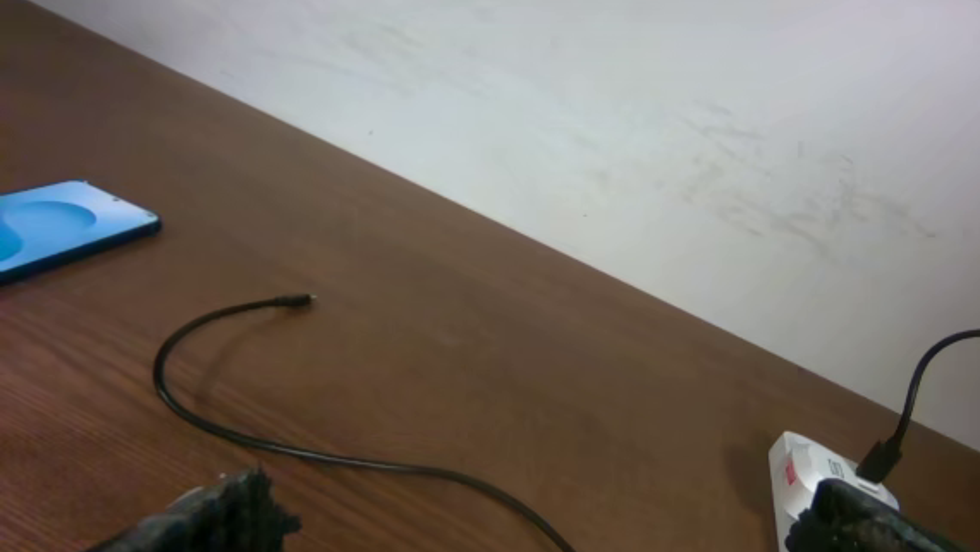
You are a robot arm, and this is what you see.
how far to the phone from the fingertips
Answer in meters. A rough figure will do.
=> 0.42 m.
